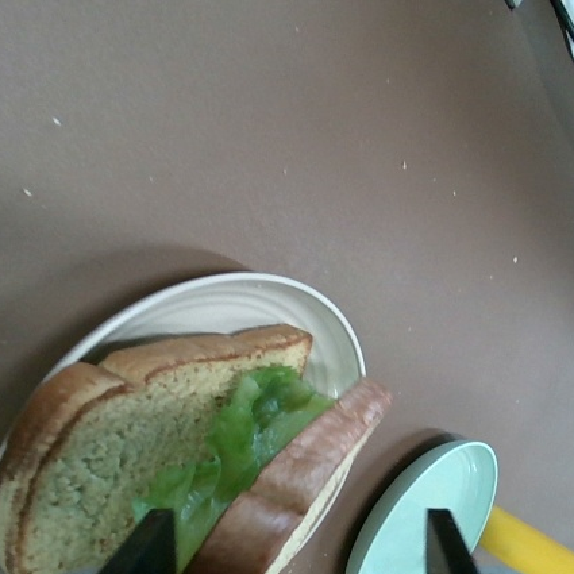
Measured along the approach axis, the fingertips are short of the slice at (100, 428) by 0.9 in.
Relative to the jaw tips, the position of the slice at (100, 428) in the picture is higher.
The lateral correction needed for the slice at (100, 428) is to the left.
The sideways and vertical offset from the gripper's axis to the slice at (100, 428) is 2.8 in left and 1.0 in up.
